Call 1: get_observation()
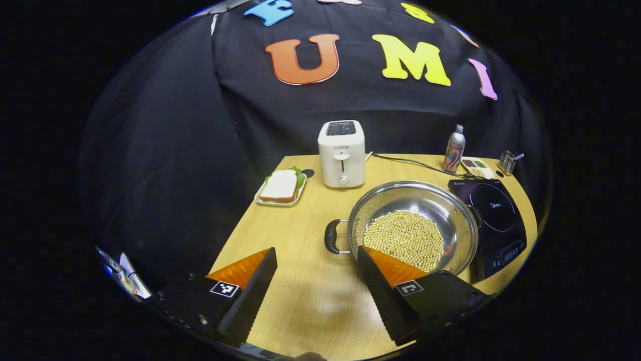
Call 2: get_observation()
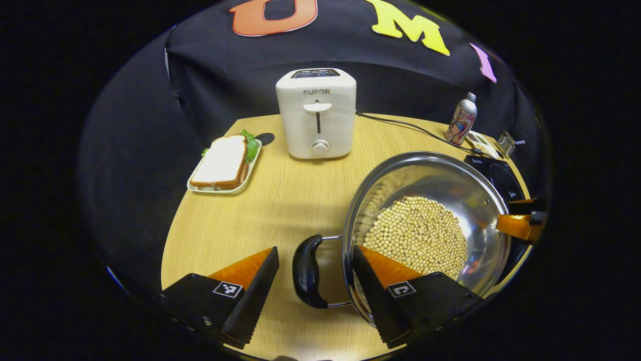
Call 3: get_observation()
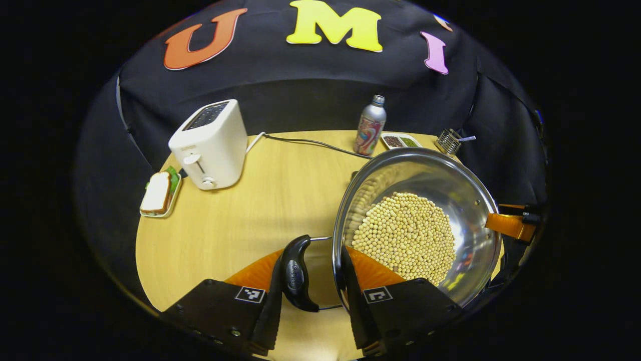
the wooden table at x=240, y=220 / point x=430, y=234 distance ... 33 cm.
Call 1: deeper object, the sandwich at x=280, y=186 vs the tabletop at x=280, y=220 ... The sandwich.
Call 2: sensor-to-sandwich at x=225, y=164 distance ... 24 cm.
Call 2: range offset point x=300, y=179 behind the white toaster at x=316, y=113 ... 6 cm.
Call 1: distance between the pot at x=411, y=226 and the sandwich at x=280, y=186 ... 36 cm.
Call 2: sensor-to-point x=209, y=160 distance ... 25 cm.
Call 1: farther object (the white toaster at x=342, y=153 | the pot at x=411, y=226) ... The white toaster.
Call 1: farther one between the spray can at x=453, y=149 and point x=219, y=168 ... Point x=219, y=168.
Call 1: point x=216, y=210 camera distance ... 63 cm.
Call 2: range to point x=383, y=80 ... 40 cm.
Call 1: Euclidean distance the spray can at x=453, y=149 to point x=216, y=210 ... 99 cm.
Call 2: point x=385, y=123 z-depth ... 38 cm.
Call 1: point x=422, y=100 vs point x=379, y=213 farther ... Point x=422, y=100.
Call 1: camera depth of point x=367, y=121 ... 61 cm.
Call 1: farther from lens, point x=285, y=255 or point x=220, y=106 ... Point x=220, y=106.
